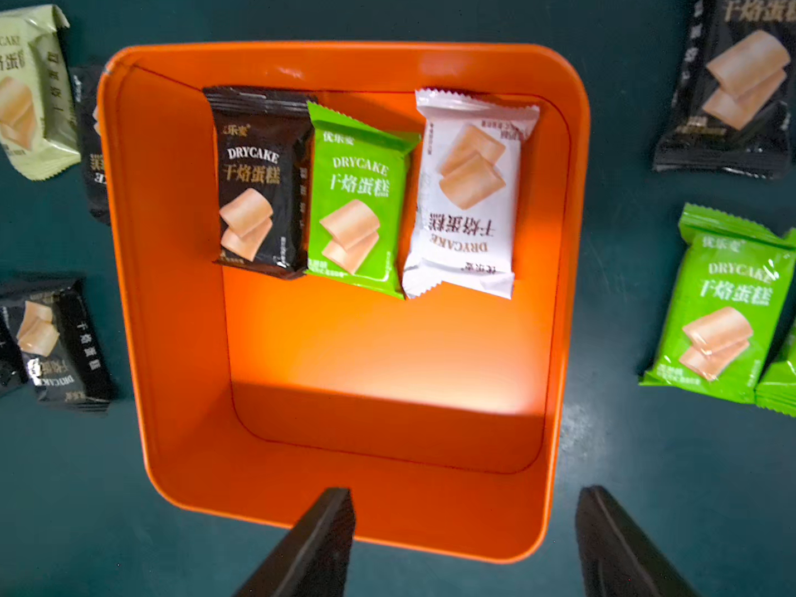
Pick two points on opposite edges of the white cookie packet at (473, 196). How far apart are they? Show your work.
Physical size: about 4.6 cm
Opposite edges: (417, 193), (517, 200)
Apparent size = sqrt((517 - 417)^2 + (200 - 193)^2) = 100 px
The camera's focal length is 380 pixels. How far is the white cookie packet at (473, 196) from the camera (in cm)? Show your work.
Depth = focal length * physical size / apparent size = 380 * 4.6 / 100 = 17.5 cm
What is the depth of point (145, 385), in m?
0.169
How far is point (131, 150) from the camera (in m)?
0.155
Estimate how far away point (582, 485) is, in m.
0.208
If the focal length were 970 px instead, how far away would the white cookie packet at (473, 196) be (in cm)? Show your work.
Depth = focal length * physical size / apparent size = 970 * 4.6 / 100 = 44.6 cm
